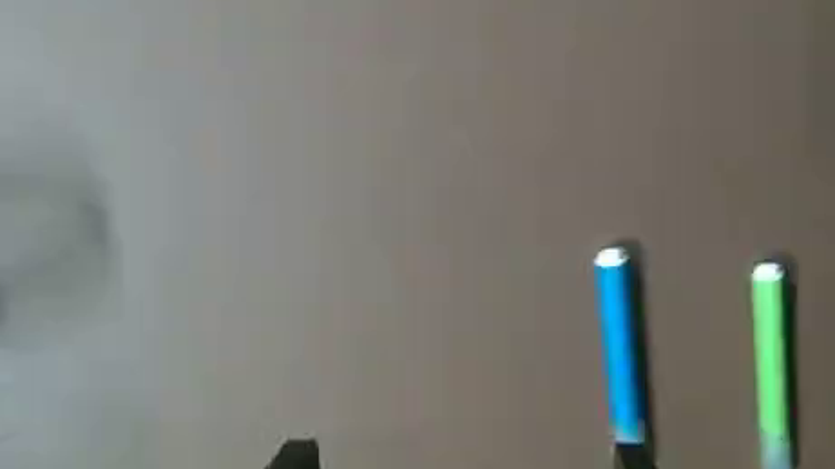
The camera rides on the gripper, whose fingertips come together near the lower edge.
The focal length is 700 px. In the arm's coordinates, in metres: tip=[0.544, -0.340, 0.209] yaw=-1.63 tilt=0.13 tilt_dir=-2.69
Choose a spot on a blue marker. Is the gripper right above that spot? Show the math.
Blue marker: at (613, 261)
Where the gripper would land: (467, 235)
Offset right in the image ≈ 0.074 m
Offset up in the image ≈ -0.015 m
Image right, in the arm's axes = (cos(yaw), sin(yaw)) = (cos(-1.63), sin(-1.63)) = (-0.059, -0.998)
Image up, in the arm's axes = (-sin(yaw), cos(yaw)) = (0.998, -0.059)
Move = offset right × image right + offset up × image up = 0.074 × (-0.059, -0.998) + (-0.015) × (0.998, -0.059) = (-0.019, -0.073) m
Goal = tip + move = (0.544, -0.340) + (-0.019, -0.073) = (0.525, -0.413) m
Length of the move = √((-0.019)² + (-0.073)²) = 0.075 m
Lined up (within 0.02 m)? 0.075 ≥ 0.02, so no
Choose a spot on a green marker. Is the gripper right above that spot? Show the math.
Green marker: at (770, 310)
Where the gripper would land: (467, 235)
Offset right in the image ≈ 0.158 m
Offset up in the image ≈ -0.044 m
Image right, in the arm's axes = (cos(yaw), sin(yaw)) = (cos(-1.63), sin(-1.63)) = (-0.059, -0.998)
Image up, in the arm's axes = (-sin(yaw), cos(yaw)) = (0.998, -0.059)
Move = offset right × image right + offset up × image up = 0.158 × (-0.059, -0.998) + (-0.044) × (0.998, -0.059) = (-0.053, -0.155) m
Goal = tip + move = (0.544, -0.340) + (-0.053, -0.155) = (0.491, -0.495) m
Length of the move = √((-0.053)² + (-0.155)²) = 0.164 m
Lined up (within 0.02 m)? 0.164 ≥ 0.02, so no
